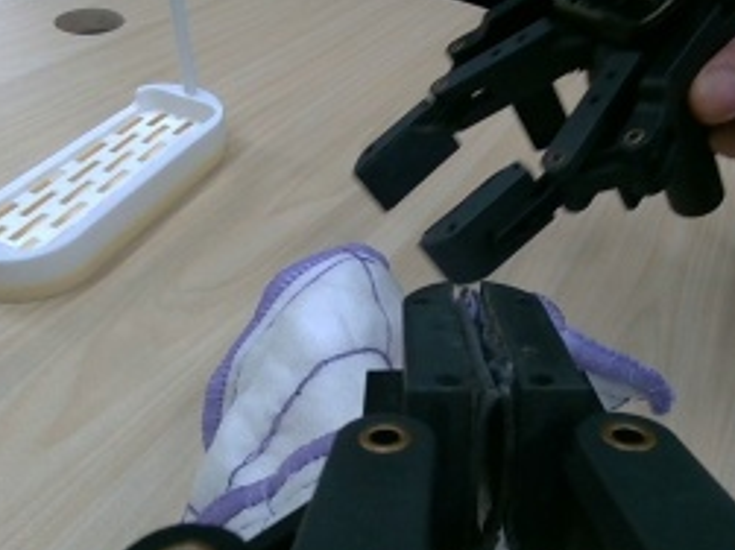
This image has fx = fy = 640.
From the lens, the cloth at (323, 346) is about 16.6 centimetres away.
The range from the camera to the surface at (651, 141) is 17.2 centimetres.
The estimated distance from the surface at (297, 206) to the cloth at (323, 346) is 19.5 centimetres.
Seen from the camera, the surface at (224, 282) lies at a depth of 30.4 centimetres.
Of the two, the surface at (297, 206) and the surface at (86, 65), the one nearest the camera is the surface at (297, 206).
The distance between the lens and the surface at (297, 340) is 17.0 centimetres.
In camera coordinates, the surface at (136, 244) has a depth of 31.9 centimetres.
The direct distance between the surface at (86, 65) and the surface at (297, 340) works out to 36.3 centimetres.
